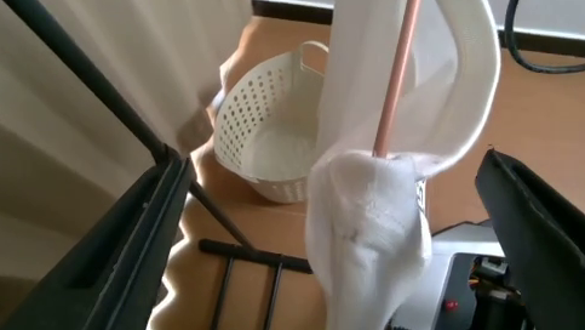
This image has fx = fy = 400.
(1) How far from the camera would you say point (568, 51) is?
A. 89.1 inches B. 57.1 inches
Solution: B
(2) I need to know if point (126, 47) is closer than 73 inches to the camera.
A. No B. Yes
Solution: B
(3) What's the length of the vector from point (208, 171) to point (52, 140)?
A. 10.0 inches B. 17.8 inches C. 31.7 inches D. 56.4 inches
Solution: C
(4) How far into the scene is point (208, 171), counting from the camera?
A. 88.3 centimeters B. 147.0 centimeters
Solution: B
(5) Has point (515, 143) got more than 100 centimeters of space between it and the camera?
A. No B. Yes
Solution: B
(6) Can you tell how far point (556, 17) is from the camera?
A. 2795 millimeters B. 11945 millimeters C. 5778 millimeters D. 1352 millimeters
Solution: D
